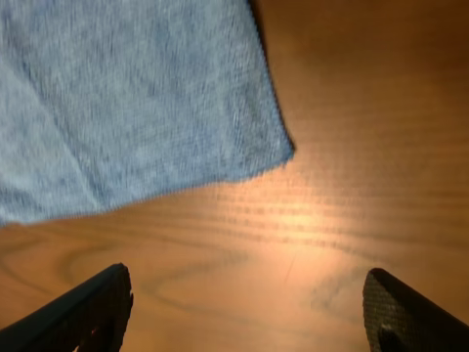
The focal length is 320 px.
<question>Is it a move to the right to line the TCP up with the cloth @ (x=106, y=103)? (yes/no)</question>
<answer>No</answer>
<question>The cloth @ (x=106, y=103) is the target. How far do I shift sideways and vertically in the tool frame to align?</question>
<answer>Left 0.084 metres, up 0.032 metres</answer>
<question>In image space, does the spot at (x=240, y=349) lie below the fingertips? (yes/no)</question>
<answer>Yes</answer>
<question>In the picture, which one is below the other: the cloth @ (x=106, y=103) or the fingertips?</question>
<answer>The fingertips</answer>
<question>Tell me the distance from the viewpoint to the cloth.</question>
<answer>~0.188 metres</answer>
